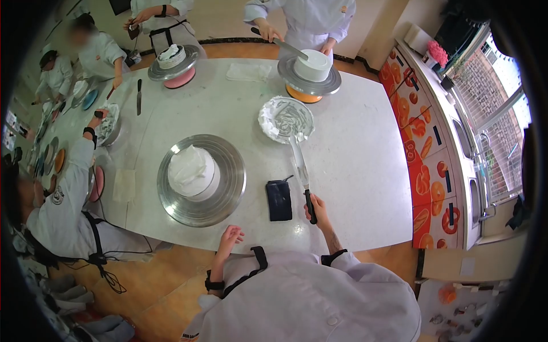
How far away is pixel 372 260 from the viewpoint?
1.429m

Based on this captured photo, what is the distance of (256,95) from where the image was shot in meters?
0.794

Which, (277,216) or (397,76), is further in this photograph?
(397,76)

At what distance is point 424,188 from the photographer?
1.346 metres

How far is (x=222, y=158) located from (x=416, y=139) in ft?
6.851

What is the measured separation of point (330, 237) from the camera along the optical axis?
505 millimetres

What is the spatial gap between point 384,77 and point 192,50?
262.1cm

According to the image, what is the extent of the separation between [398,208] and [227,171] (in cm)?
79.2

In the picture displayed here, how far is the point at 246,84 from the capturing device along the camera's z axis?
0.810 meters

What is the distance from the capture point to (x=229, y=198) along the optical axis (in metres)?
0.499

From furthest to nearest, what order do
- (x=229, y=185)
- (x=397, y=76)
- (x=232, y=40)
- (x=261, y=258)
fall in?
(x=232, y=40)
(x=397, y=76)
(x=229, y=185)
(x=261, y=258)

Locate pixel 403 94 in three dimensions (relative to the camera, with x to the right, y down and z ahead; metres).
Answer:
(1.746, -0.958, 1.626)

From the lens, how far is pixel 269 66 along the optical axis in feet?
2.807

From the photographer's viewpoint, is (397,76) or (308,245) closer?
(308,245)

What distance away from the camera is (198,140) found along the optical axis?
0.552 metres

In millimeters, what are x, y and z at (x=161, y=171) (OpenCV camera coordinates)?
(-359, 14, 507)

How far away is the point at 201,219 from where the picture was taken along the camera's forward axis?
1.569 feet

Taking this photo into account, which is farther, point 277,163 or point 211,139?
point 277,163

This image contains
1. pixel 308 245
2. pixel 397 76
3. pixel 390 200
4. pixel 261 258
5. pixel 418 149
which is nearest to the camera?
pixel 261 258

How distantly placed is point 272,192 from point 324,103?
52.3cm

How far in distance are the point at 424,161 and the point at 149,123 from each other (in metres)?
2.411

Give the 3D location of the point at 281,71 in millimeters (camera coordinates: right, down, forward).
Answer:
(53, -417, 676)

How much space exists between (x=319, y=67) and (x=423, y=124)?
1.662 metres
